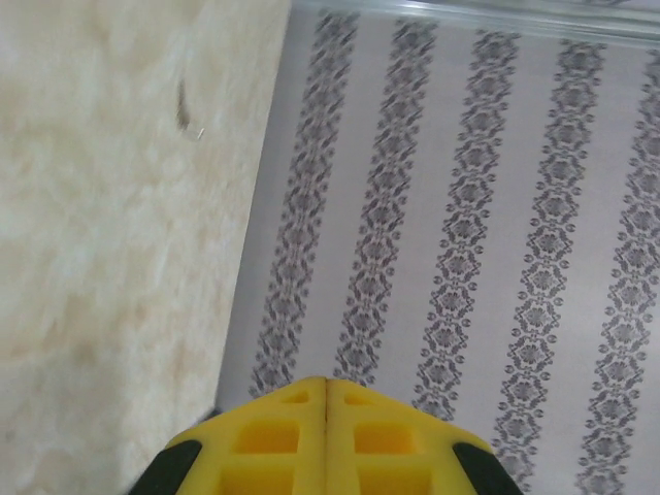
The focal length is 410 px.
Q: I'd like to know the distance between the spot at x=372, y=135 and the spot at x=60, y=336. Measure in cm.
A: 54.9 centimetres
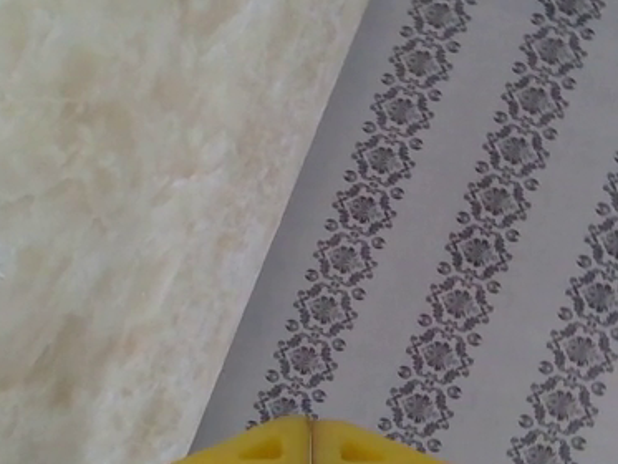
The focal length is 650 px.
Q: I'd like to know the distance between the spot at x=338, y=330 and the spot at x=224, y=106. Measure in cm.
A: 37.3 centimetres
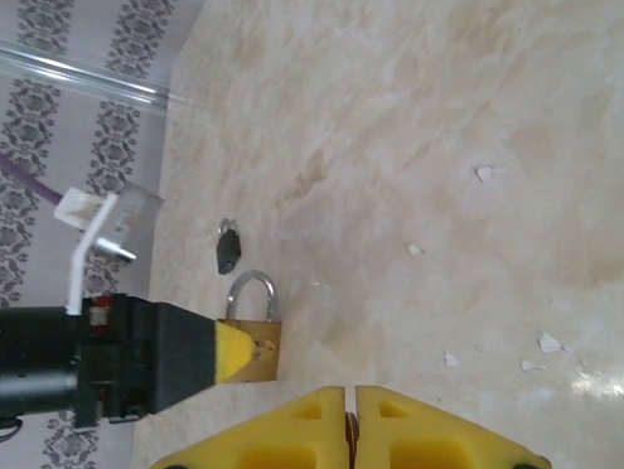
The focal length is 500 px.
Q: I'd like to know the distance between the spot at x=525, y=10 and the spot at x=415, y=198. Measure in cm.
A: 9.3 centimetres
